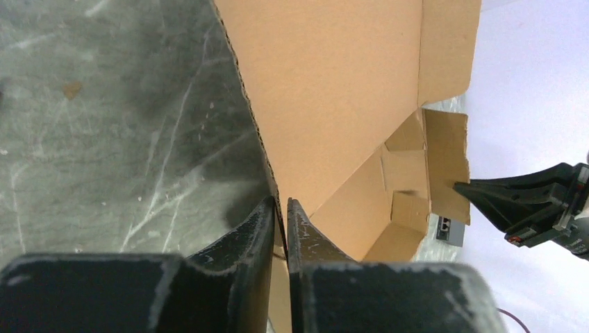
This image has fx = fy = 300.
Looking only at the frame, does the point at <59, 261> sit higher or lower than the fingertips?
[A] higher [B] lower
B

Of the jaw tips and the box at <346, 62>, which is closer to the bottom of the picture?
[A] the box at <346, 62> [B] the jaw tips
B

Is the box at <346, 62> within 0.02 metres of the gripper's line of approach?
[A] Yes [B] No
B

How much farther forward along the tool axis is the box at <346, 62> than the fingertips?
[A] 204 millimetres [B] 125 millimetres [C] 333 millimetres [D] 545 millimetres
B

